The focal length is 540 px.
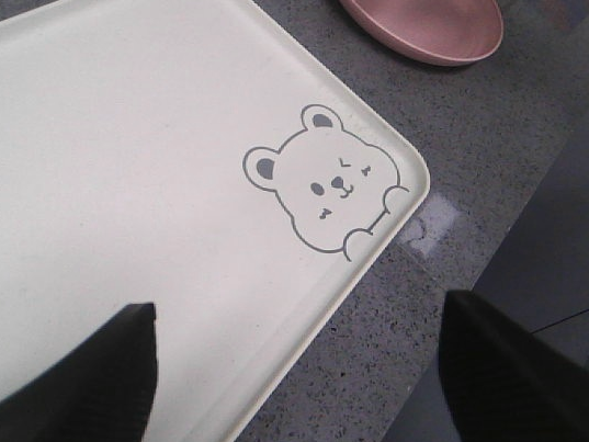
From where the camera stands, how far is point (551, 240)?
3.629 ft

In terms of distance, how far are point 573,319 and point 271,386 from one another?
1098 millimetres

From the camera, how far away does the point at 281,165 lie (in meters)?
0.366

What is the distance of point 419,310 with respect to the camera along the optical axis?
0.356 m

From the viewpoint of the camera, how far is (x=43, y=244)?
11.14 inches

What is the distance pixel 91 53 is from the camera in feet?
1.151

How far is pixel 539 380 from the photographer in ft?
0.274

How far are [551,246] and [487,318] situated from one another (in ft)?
3.680

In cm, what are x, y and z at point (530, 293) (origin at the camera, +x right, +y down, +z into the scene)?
(52.3, 16.0, 121.8)

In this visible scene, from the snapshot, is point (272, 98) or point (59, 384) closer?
point (59, 384)

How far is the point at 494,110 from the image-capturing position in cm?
49.6

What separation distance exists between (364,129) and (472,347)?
1.079 feet

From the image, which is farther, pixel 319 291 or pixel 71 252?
pixel 319 291

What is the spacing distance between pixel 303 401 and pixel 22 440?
0.798 ft

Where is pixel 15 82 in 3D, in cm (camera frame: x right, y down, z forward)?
(-16.5, -8.2, 32.0)

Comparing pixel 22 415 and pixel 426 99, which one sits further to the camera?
pixel 426 99

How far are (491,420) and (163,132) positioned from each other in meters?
0.292

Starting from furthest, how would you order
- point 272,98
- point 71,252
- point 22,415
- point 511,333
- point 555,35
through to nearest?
1. point 555,35
2. point 272,98
3. point 71,252
4. point 511,333
5. point 22,415

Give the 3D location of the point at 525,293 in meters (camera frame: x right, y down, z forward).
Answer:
(0.516, 0.161, 1.225)

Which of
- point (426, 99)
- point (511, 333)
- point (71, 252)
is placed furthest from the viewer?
point (426, 99)

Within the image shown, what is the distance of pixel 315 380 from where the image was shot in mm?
307

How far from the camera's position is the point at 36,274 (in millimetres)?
274

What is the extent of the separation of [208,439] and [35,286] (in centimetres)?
11.3
